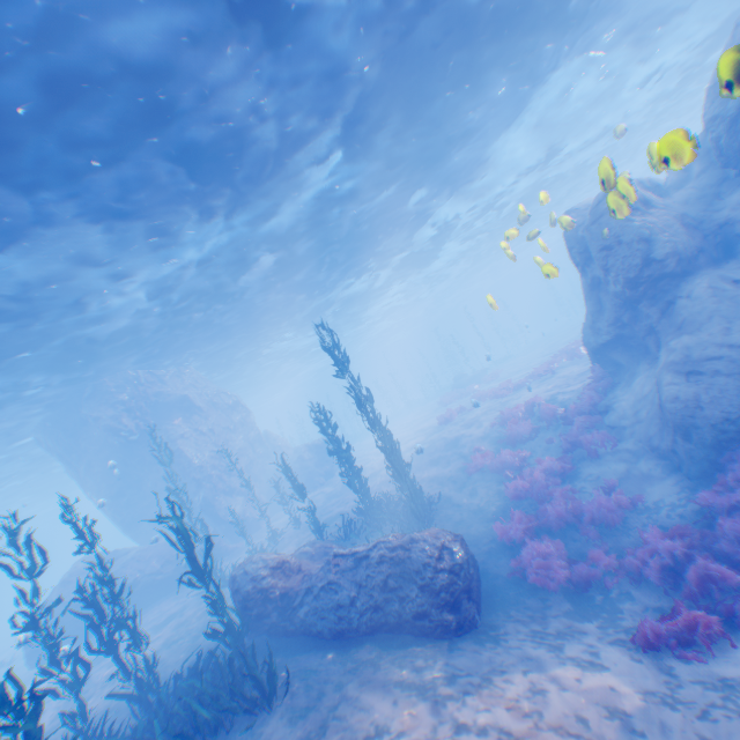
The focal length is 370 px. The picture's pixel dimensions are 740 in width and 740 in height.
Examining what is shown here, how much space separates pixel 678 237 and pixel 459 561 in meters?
11.0

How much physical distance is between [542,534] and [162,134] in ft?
48.8

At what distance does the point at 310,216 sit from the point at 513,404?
14.3 m

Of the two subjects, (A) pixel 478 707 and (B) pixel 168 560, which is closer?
(A) pixel 478 707

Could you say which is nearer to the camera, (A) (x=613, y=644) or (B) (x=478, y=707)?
(B) (x=478, y=707)

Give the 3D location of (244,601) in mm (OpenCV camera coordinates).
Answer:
(-3142, 5805, 9266)

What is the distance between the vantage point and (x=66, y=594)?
59.9 feet

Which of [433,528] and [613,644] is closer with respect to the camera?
[613,644]

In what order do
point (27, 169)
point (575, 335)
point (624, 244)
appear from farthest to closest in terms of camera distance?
point (575, 335)
point (624, 244)
point (27, 169)

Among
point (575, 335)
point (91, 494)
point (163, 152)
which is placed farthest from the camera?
point (575, 335)

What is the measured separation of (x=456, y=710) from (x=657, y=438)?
9.37 metres

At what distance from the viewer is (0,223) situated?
973cm

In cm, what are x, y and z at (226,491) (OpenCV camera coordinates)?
(-905, 767, 2325)

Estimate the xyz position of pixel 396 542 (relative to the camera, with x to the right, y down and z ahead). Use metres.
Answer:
(0.63, 4.22, 9.02)

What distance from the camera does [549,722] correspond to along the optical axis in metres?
5.00

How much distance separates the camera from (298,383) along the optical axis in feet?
233

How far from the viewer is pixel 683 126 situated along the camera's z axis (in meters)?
36.4

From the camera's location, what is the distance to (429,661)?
6.83 meters

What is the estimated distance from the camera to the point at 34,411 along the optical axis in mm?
21750

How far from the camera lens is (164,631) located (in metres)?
14.0

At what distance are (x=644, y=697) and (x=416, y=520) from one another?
9152mm

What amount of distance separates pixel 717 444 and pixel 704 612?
4.47 m

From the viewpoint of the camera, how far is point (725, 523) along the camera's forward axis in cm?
776
